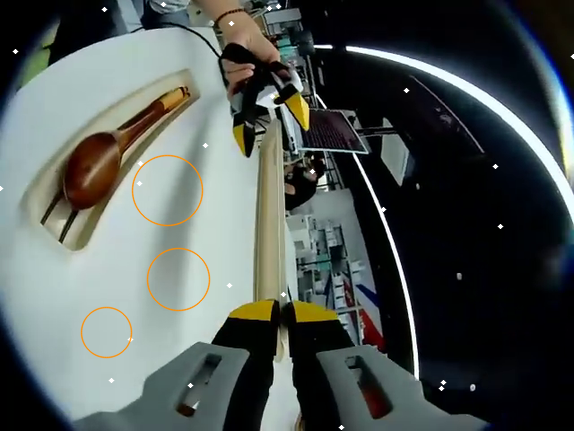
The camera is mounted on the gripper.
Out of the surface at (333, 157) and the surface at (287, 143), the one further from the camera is the surface at (333, 157).
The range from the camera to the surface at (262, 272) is thirteen centimetres.
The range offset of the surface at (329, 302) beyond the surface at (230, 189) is four hundred one centimetres.
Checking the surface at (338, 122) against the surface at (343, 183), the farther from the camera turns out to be the surface at (343, 183).
